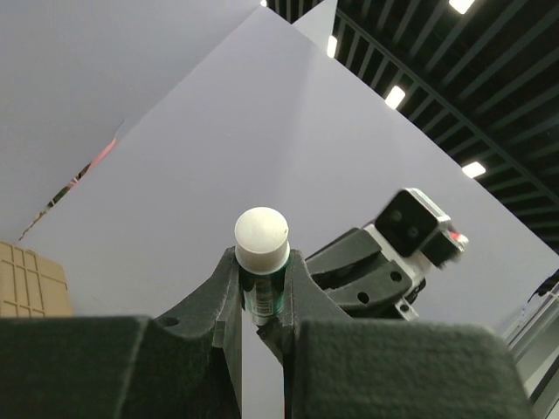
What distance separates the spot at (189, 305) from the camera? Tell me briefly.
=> Approximately 0.086 metres.
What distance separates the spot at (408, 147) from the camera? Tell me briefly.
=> Approximately 0.820 metres.
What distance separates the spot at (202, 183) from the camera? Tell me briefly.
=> Approximately 0.863 metres.
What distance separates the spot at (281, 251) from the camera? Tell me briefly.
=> Approximately 0.117 metres.
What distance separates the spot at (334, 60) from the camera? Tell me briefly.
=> Approximately 0.859 metres.
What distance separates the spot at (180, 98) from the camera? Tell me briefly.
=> Approximately 0.890 metres.
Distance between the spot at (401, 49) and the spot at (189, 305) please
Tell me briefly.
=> 2.802 metres or so.
